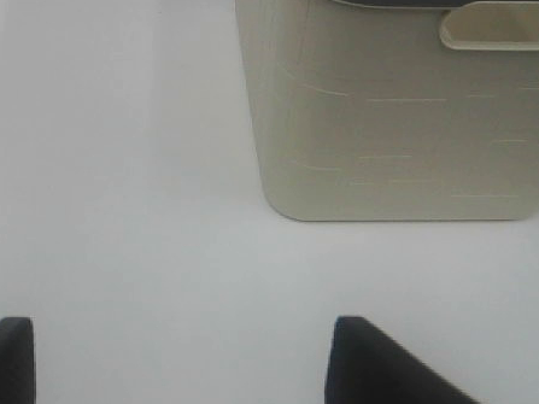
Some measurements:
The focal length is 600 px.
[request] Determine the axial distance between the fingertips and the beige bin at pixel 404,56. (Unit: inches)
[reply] 9.4
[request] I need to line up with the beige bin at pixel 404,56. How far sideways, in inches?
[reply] 5.1 right
